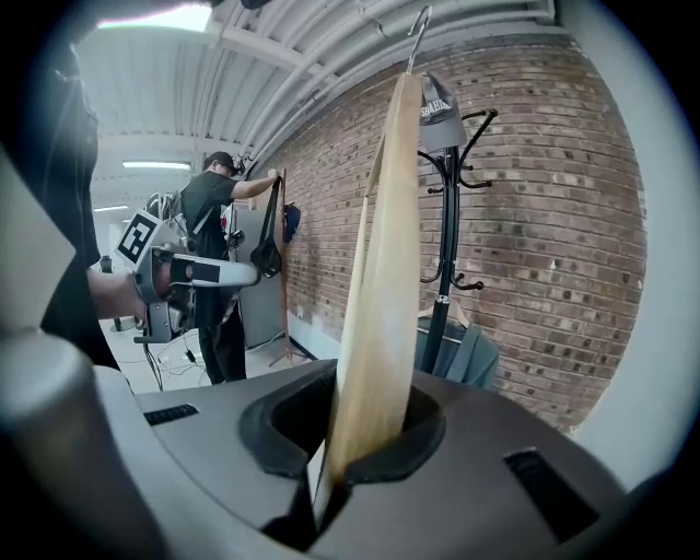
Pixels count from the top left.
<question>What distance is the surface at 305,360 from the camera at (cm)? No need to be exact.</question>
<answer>156cm</answer>
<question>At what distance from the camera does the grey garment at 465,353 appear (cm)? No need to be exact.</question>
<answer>50cm</answer>
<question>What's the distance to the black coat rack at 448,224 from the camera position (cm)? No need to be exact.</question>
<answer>47cm</answer>
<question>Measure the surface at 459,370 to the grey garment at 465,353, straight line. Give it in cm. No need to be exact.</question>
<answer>7cm</answer>
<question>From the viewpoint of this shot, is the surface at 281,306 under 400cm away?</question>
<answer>yes</answer>
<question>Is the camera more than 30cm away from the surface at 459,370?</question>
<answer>yes</answer>
